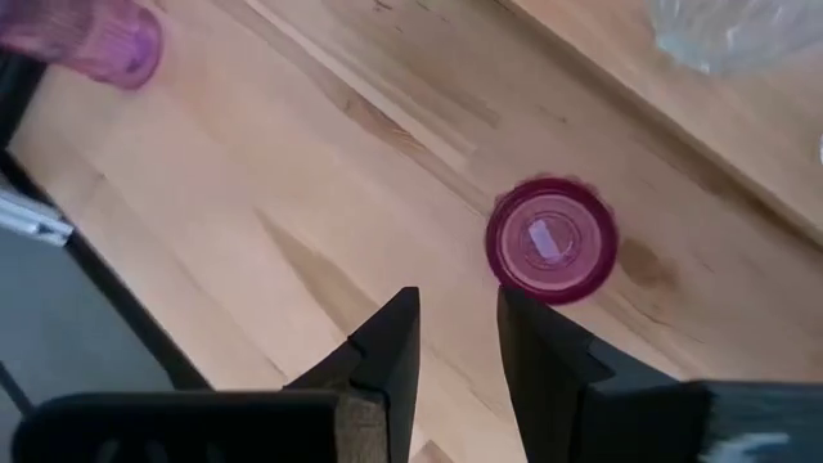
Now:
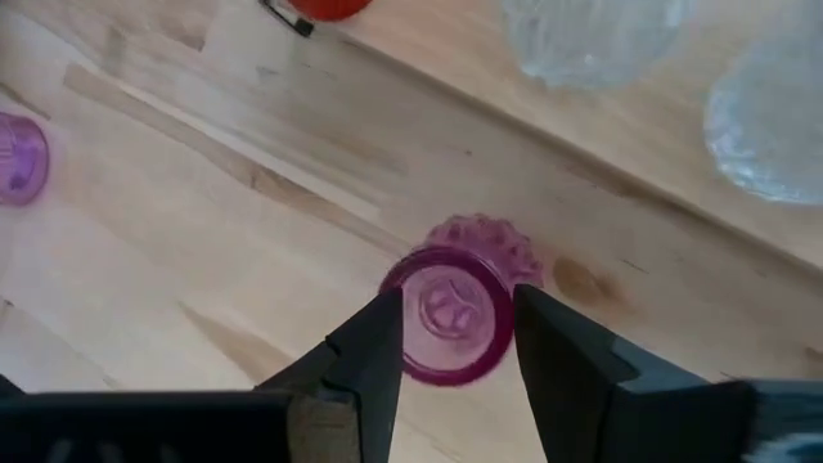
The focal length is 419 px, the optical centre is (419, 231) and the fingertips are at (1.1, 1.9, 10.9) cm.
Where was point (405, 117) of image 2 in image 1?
[511, 74]
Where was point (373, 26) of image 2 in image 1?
out of view
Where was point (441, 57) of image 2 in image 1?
[573, 17]
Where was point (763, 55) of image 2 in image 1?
out of view
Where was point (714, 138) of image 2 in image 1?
out of view
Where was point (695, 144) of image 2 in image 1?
[807, 149]
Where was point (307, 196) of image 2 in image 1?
[398, 132]
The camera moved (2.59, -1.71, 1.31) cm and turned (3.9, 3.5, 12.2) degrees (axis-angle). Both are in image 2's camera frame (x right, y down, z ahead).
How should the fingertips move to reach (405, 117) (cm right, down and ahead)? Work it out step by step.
Match in image 1: (511, 74)
Lens distortion: small
Corrected for the turn = (511, 74) rotated by (-3.9, -3.5, -12.2) degrees = (452, 94)
Shift in x = 452 - 405 = 47 px
Pixels from centre = 452 - 419 = 33 px
Depth = (focal length * move right - pixels from centre * move ahead) / shift = (419 * 2.59 - 33 * 1.31) / 47 = (1085.21 - 43.23) / 47 = 1041.98 / 47 = 22.2 cm
Right of the camera = (x - centre x) * depth / focal length = (405 - 419) * 22.2 / 419 = -0.7 cm
Down from the camera = (y - centre y) * depth / focal length = (117 - 231) * 22.2 / 419 = -6.0 cm
From the fingertips = (right, down, depth) - fingertips = (-0.7, -6.0, 22.2) - (1.1, 1.9, 10.9) = (-1.8, -7.9, 11.3) cm
Is that point where the fingertips would close? no
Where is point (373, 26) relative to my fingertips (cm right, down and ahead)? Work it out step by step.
Match in image 1: out of view, so can't triangulate
Depth ≈ 18.5 cm
Right of the camera = (x - centre x) * depth / focal length = (373 - 419) * 18.5 / 419 = -2.0 cm
Down from the camera = (y - centre y) * depth / focal length = (26 - 231) * 18.5 / 419 = -9.1 cm
From the fingertips = (right, down, depth) - fingertips = (-2.0, -9.1, 18.5) - (1.1, 1.9, 10.9) = (-3.1, -11.0, 7.6) cm
Is that point where the fingertips would close? no
